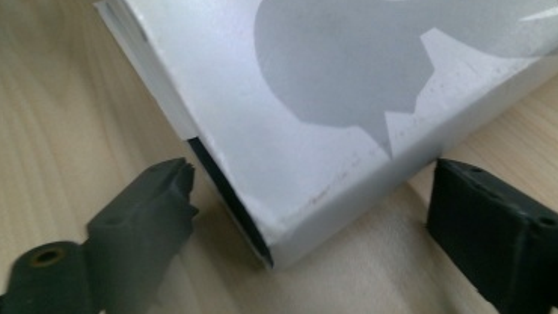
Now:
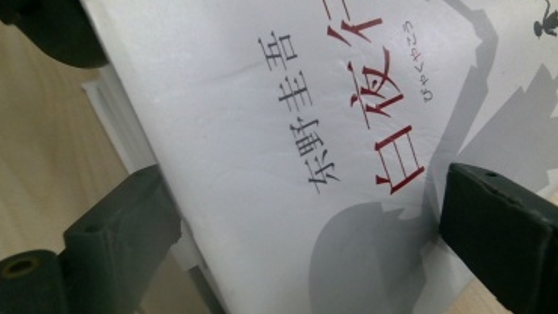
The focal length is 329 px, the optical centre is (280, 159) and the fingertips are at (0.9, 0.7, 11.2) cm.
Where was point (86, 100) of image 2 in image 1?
[98, 16]
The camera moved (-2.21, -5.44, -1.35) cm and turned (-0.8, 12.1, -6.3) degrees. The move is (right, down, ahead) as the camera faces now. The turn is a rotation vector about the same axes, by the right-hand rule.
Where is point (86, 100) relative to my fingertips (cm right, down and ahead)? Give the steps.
Same point in image 1: (98, 16)
Lens distortion: small
Without the rotation = (98, 16) rotated by (0.8, -12.1, 6.3) degrees = (13, -39)
Disparity in y = -39 − 100 = -139 px
Pixels from centre = -39 − 159 = -198 px
Depth = (focal length × move down − pixels from centre × move ahead) ÷ disparity = (329 × (-5.44) − (-198) × (-1.35)) ÷ (-139) = (-1789.76 − 267.3) ÷ (-139) = -2057.06 ÷ (-139) = 14.8 cm
Right of the camera = (x − centre x) × depth ÷ focal length = (86 − 280) × 14.8 ÷ 329 = -8.7 cm
Down from the camera = (y − centre y) × depth ÷ focal length = (100 − 159) × 14.8 ÷ 329 = -2.7 cm
Offset = (right, down, depth) − fingertips = (-8.7, -2.7, 14.8) − (0.9, 0.7, 11.2) = (-9.6, -3.4, 3.6) cm
Between the fingers? no
